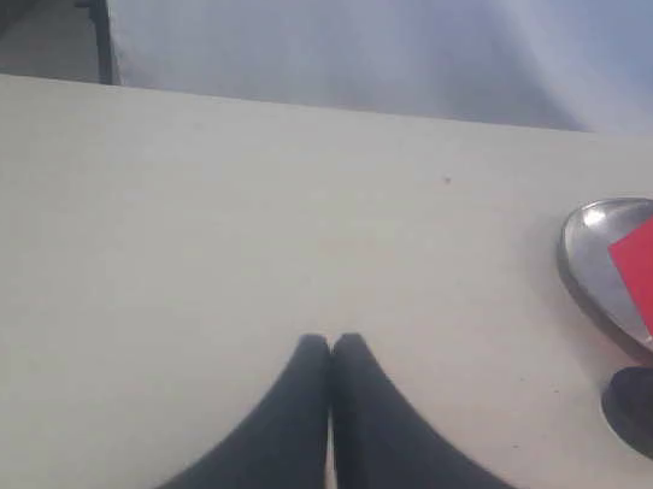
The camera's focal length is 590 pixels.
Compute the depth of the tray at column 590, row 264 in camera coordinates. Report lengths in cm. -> ~50.7 centimetres.
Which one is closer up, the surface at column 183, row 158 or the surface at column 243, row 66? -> The surface at column 183, row 158.
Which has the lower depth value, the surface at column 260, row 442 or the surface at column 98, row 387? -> The surface at column 260, row 442.
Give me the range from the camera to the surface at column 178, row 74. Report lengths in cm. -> ~106.2 centimetres.
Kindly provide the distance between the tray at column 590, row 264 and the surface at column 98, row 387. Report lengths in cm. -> ~39.7 centimetres.
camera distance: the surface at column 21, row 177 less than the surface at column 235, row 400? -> No.
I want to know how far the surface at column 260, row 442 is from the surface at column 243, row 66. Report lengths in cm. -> ~104.7 centimetres.
